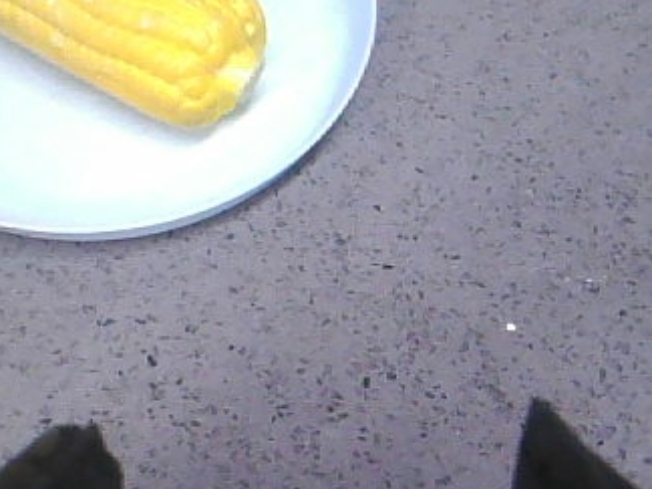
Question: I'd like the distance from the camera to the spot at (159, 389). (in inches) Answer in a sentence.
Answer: Relative to the camera, the spot at (159, 389) sits at a depth of 11 inches.

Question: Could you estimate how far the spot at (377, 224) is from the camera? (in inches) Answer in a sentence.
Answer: The camera is separated from the spot at (377, 224) by 12 inches.

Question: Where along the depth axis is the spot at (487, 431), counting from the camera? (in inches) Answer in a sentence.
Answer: Looking through the camera, the spot at (487, 431) is about 11 inches away.

